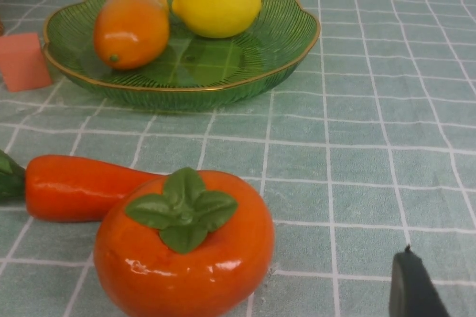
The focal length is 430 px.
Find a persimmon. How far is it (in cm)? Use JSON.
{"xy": [183, 253], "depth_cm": 19.4}
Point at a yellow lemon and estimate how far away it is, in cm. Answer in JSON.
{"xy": [217, 18], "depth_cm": 43.5}
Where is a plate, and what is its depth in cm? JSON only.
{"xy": [208, 73], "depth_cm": 41.6}
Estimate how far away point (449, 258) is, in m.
0.270
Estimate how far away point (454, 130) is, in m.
0.368
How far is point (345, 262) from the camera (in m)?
0.265
